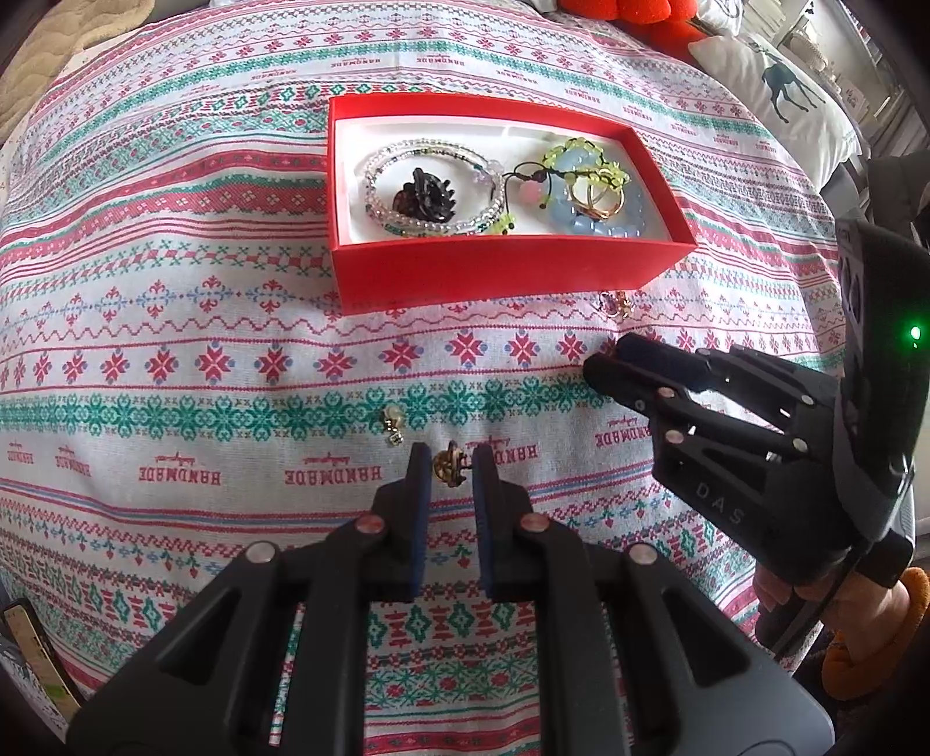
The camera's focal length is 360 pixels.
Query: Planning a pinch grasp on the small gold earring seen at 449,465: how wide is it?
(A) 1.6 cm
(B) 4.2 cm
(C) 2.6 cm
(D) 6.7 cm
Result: (A)
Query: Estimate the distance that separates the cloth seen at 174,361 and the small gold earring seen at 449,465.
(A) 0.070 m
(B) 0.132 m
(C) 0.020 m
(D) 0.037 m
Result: (B)
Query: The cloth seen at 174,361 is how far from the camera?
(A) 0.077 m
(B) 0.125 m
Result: (B)
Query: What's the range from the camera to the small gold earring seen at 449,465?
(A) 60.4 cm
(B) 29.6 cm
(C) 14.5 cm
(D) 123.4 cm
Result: (C)
